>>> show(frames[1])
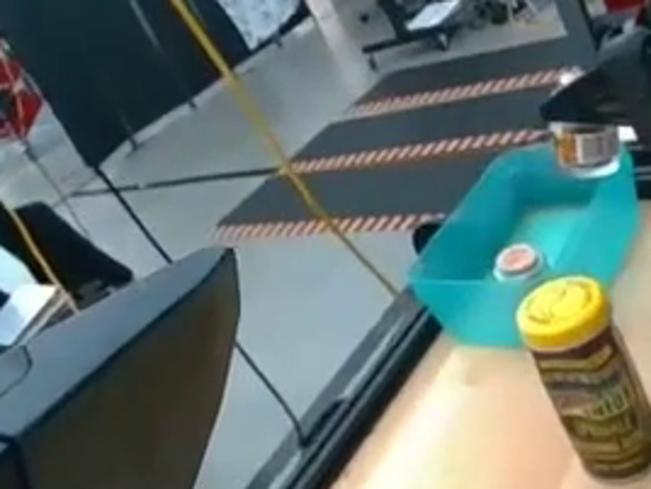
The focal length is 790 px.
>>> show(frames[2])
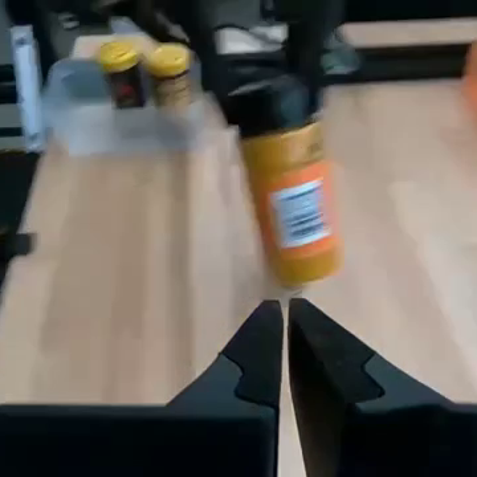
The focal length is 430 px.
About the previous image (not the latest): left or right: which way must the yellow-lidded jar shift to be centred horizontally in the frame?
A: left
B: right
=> A
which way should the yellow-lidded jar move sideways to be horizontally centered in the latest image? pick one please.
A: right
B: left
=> A
